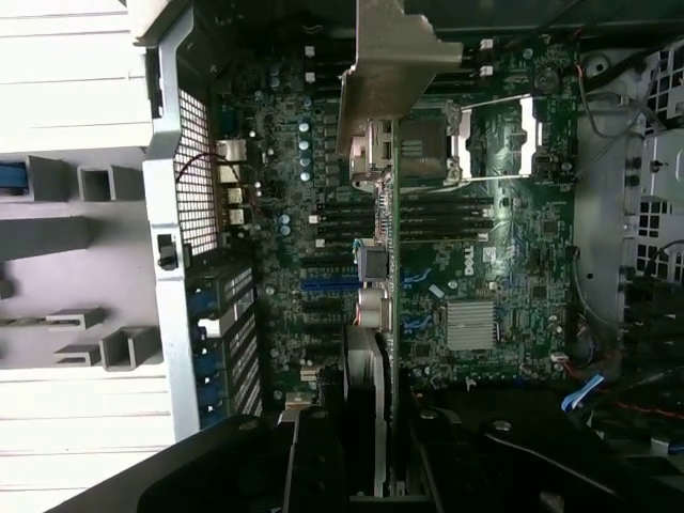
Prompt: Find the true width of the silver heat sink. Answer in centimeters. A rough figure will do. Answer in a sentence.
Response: Edge to edge, the silver heat sink spans 4 cm.

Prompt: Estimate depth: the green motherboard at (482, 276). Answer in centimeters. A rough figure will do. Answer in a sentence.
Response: The green motherboard at (482, 276) appears at a camera distance of 38 cm.

